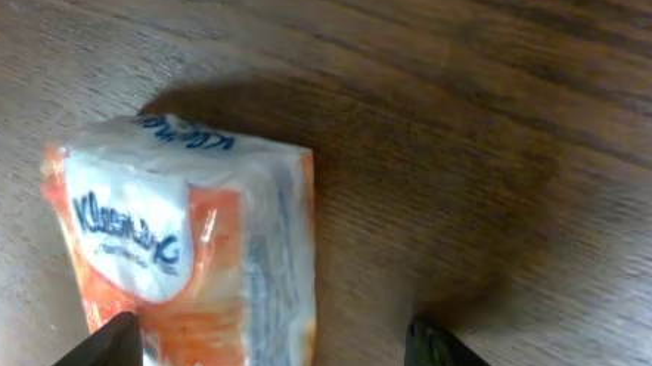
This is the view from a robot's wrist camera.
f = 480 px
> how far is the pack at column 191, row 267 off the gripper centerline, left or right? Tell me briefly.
Something like 1.3 centimeters to the left.
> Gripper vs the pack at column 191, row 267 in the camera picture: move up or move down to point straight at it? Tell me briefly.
Up, in the camera frame.
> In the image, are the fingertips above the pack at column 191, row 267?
No.
